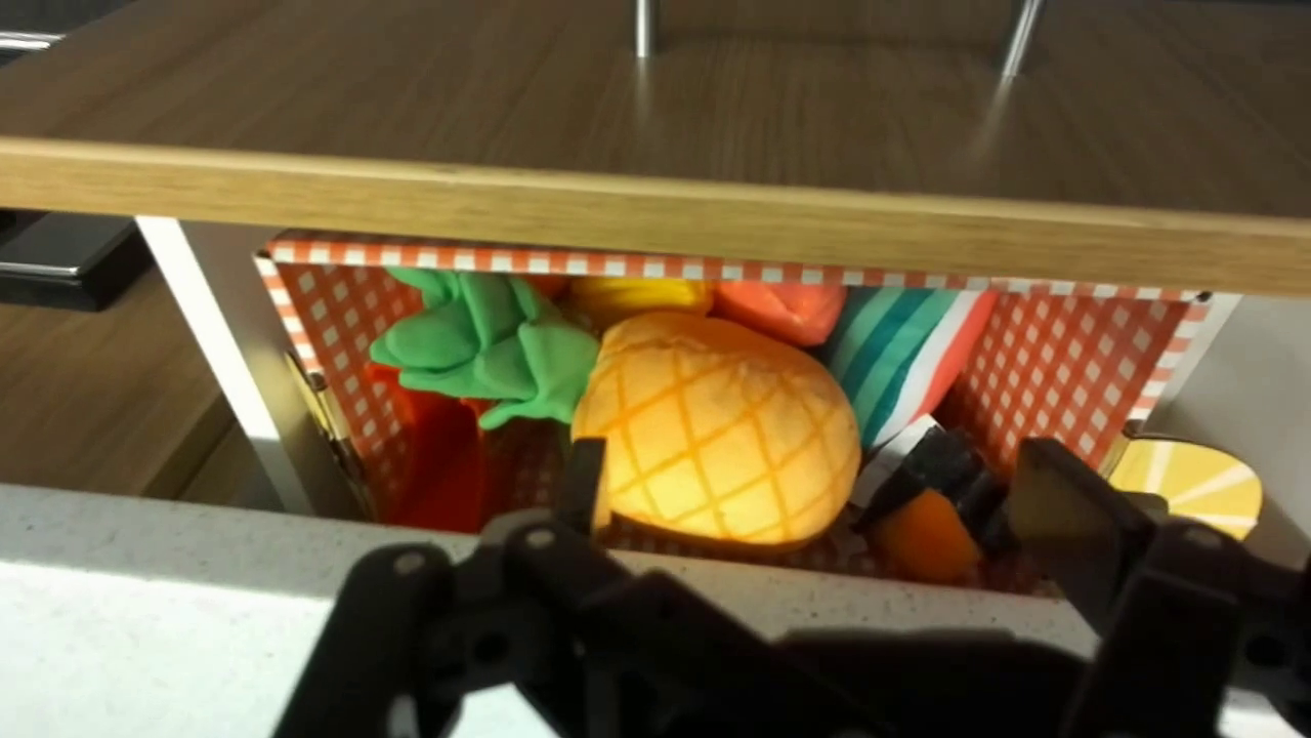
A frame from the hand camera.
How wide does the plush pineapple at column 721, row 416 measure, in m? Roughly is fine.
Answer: About 0.09m.
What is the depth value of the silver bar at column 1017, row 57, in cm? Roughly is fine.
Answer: The camera is 20cm from the silver bar at column 1017, row 57.
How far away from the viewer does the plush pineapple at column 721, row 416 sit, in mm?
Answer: Depth: 225mm.
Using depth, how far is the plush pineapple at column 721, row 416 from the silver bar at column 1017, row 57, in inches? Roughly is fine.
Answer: Just about 5in.
